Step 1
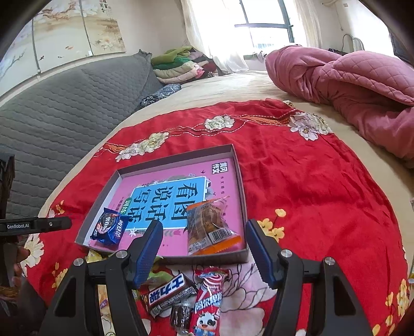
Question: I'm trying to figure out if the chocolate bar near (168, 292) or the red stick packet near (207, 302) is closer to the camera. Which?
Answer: The red stick packet.

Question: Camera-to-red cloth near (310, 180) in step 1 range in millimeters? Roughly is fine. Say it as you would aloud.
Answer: Two hundred twenty-six millimetres.

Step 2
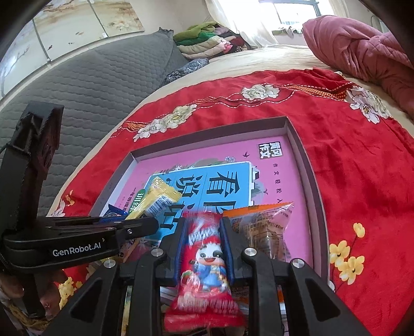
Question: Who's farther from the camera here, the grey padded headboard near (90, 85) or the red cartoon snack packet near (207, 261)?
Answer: The grey padded headboard.

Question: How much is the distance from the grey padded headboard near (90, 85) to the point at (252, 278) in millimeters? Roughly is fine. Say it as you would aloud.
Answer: One thousand one millimetres.

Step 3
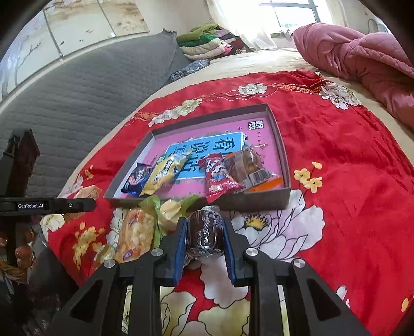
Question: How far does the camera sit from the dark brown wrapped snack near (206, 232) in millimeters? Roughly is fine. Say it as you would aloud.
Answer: One hundred two millimetres.

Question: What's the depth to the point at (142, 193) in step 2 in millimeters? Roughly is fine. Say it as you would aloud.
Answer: Two hundred thirty-six millimetres.

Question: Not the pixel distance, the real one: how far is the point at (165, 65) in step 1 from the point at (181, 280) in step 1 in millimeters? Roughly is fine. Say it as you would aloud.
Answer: Two thousand three millimetres.

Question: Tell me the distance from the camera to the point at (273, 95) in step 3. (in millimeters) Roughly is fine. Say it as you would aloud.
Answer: Three hundred forty-eight millimetres.

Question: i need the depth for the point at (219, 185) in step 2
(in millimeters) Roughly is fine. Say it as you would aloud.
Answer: One hundred eighty-nine millimetres.

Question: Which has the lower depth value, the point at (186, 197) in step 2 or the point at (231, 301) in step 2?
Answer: The point at (231, 301) in step 2.

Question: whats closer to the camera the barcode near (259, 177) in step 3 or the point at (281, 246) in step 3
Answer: The point at (281, 246) in step 3.

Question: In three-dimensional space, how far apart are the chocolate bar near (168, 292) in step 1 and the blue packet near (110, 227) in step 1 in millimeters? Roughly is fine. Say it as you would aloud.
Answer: One hundred fifty-one millimetres.

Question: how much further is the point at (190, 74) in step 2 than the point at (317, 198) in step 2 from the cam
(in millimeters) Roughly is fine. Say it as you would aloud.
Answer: Eight hundred eight millimetres.

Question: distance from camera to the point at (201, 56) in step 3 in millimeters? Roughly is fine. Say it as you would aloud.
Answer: One thousand four hundred six millimetres.

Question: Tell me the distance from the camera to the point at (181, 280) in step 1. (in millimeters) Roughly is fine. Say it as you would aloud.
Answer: One hundred fifty-six millimetres.

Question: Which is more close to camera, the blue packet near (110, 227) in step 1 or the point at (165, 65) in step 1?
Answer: The blue packet near (110, 227) in step 1.

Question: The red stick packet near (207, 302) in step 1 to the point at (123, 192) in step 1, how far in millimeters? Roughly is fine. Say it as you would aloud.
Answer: Three hundred one millimetres.

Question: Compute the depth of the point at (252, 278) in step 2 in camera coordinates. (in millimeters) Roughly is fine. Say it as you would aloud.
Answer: Sixty-three millimetres.

